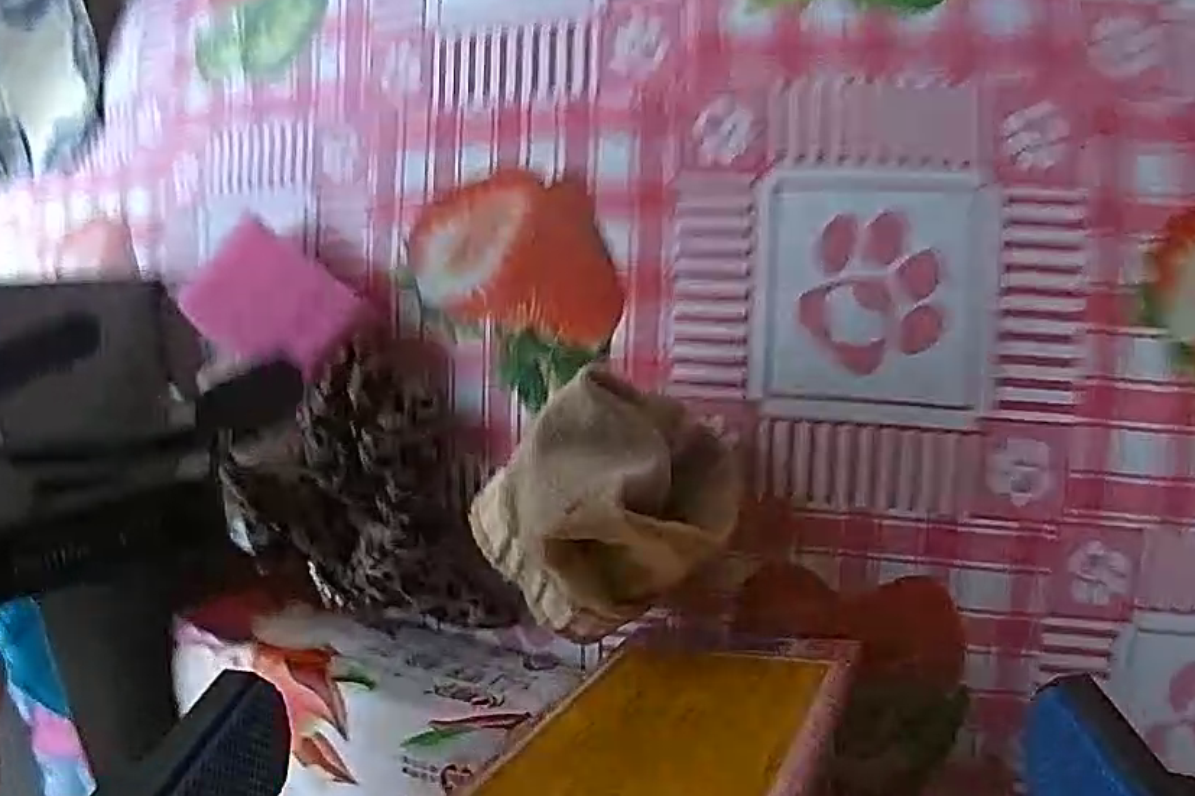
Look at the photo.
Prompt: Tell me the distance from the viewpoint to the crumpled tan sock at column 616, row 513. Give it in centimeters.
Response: 22.8 cm

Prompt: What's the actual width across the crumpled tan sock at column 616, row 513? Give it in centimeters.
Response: 7.5 cm

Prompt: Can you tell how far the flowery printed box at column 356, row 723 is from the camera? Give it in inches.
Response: 10.4 in

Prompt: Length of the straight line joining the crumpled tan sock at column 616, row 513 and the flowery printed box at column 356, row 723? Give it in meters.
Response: 0.118 m

